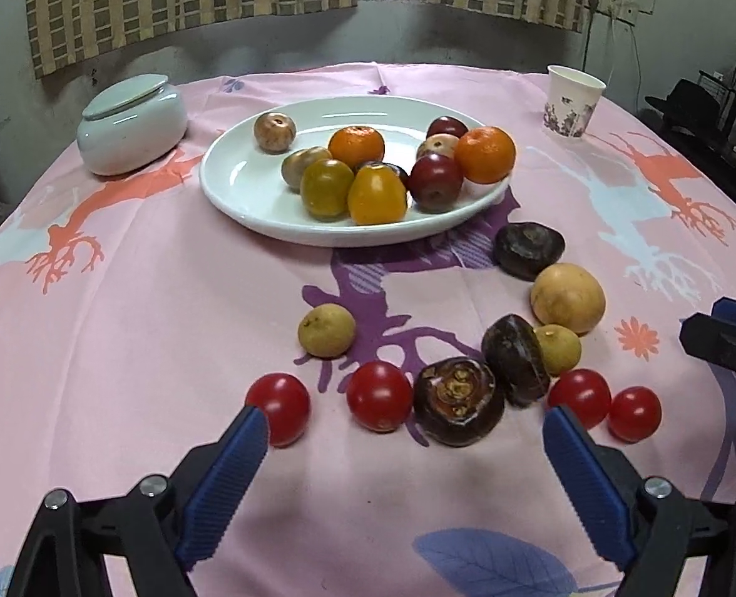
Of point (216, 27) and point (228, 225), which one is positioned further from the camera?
point (216, 27)

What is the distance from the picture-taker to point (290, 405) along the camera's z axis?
155 mm

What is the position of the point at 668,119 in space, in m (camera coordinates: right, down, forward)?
(1.011, -0.631, 0.912)

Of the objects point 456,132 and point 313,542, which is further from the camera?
point 456,132

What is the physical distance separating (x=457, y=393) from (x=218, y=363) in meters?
0.12

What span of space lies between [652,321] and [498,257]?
0.388 ft

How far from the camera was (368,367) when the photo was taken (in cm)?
16.8

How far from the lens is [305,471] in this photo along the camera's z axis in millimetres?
156

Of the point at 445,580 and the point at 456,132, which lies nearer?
the point at 445,580

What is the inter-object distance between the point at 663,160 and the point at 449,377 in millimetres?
433

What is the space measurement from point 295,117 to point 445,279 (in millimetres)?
253

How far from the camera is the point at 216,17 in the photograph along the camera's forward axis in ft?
2.22

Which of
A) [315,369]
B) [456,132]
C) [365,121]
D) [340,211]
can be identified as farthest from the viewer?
[365,121]

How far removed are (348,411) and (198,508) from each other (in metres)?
0.11

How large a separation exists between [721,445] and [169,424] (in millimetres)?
309

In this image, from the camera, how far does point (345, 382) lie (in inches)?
7.34

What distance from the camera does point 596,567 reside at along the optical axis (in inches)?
4.49

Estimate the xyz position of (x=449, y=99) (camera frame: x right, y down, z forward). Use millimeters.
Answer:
(101, -261, 446)

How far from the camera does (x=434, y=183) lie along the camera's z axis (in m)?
0.25

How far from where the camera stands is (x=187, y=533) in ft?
0.21

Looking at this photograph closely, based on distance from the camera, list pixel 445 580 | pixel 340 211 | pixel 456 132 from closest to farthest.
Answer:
pixel 445 580 < pixel 340 211 < pixel 456 132

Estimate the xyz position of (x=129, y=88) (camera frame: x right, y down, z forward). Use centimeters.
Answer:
(-26.5, -22.6, 31.3)

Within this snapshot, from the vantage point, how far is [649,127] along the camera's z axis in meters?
1.03
